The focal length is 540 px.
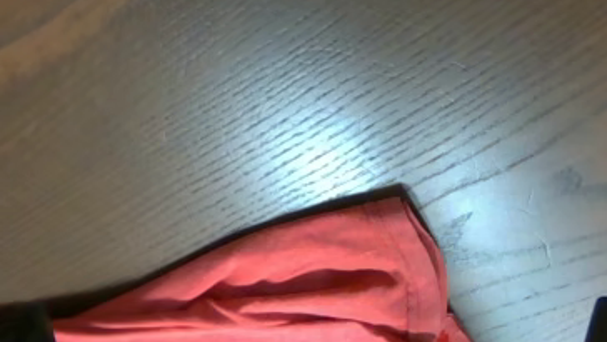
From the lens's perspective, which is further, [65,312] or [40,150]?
[65,312]

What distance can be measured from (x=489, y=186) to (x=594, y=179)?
0.054 meters

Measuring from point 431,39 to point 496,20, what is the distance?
2.9 centimetres

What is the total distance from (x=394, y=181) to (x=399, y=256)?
0.151 ft

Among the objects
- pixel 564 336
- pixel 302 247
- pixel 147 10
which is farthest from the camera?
pixel 564 336

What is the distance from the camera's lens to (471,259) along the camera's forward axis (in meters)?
0.309

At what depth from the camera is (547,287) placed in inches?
12.53

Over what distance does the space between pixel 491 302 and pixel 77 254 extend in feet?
0.804

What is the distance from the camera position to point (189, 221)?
0.300 metres

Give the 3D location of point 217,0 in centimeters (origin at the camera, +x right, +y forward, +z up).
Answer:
(-3.8, 23.6, 7.5)

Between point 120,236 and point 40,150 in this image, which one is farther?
point 120,236

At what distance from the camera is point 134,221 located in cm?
30.2

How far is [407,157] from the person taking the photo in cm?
27.4

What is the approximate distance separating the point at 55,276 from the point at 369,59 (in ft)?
0.735

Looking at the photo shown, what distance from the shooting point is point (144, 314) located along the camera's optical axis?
32.8 centimetres

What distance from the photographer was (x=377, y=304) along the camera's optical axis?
0.315 metres

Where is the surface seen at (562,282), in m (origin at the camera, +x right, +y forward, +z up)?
(0.152, 0.316, -0.065)

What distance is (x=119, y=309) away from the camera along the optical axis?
0.332 m

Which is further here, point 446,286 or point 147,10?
point 446,286

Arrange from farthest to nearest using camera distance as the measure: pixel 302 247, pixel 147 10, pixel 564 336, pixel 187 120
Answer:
pixel 564 336
pixel 302 247
pixel 187 120
pixel 147 10

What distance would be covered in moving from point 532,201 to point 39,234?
10.74 inches

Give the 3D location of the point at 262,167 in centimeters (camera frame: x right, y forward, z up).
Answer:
(-2.1, 28.1, 0.2)

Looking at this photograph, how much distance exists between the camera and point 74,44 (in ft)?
0.817
